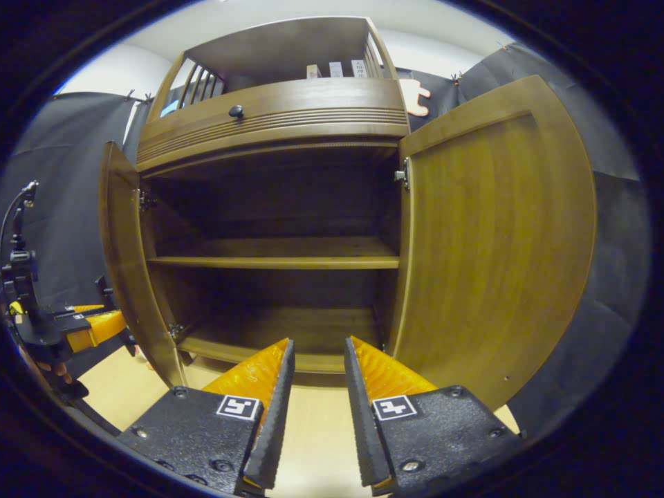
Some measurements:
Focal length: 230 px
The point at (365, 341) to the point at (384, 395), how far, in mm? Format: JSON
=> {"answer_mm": 525}
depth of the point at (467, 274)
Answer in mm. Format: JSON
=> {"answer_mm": 202}
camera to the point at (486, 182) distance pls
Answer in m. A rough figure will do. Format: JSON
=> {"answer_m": 0.16}
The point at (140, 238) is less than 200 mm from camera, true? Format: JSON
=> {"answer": false}
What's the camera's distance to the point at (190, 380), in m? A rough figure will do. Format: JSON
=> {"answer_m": 0.43}
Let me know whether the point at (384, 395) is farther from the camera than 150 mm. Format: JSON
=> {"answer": false}
